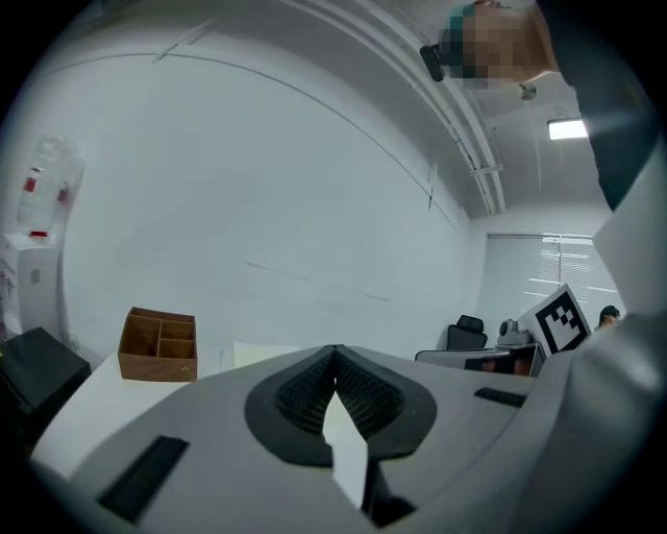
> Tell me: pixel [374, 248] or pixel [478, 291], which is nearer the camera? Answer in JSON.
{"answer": "pixel [374, 248]"}
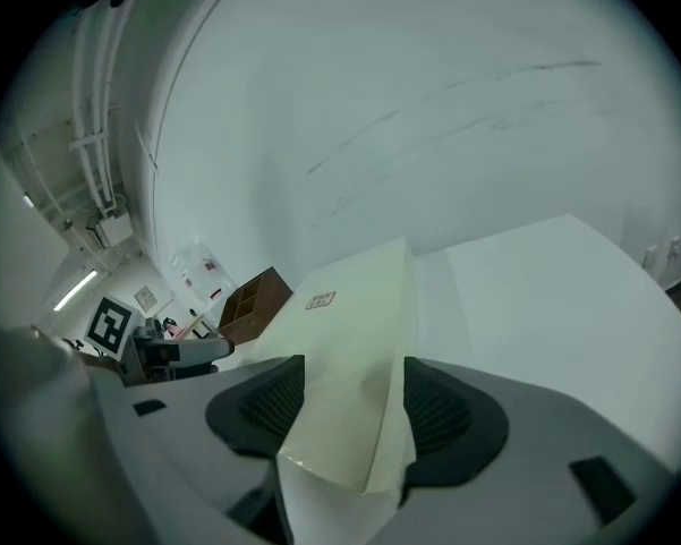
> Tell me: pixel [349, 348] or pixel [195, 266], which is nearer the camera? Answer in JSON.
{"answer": "pixel [349, 348]"}
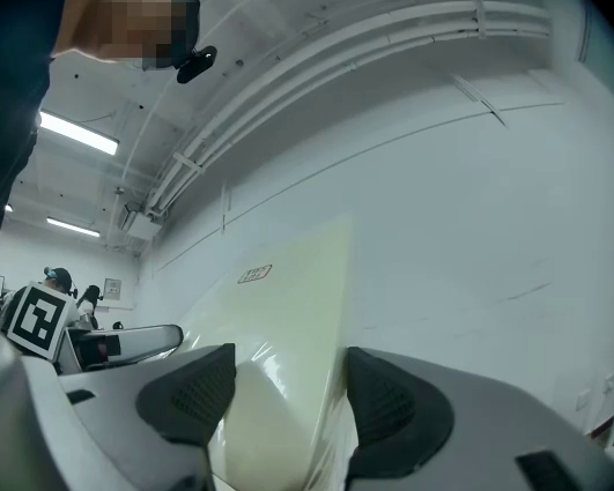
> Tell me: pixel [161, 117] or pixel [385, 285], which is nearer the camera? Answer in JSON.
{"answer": "pixel [385, 285]"}
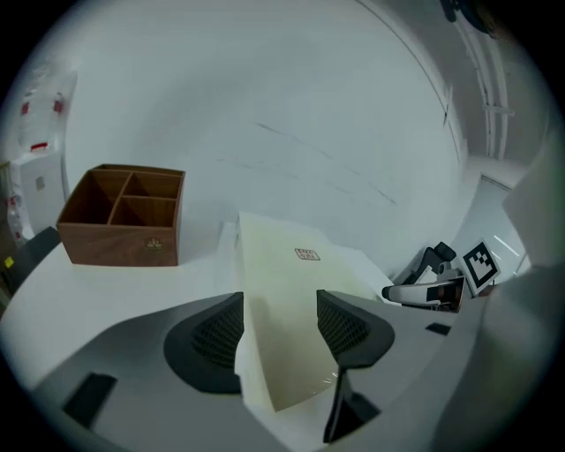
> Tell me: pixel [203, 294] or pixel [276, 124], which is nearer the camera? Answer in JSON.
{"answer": "pixel [203, 294]"}
